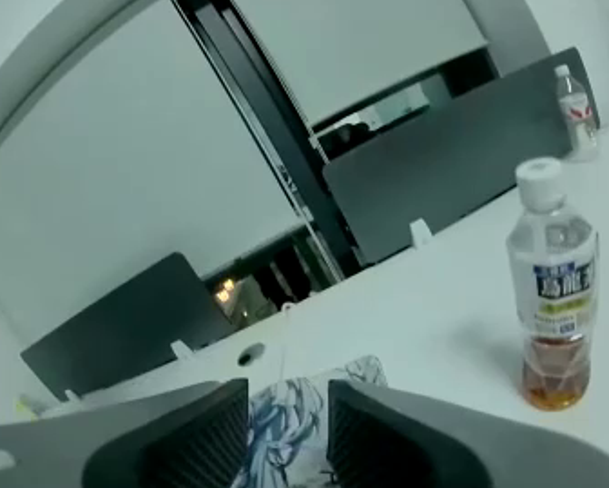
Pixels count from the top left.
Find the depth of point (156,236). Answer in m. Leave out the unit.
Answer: 0.714
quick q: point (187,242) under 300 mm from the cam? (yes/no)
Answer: no
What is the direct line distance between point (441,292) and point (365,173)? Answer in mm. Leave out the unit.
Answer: 258
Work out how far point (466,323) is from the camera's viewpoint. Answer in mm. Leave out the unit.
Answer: 322
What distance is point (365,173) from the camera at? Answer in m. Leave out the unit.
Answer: 0.516
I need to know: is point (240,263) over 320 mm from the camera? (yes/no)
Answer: yes
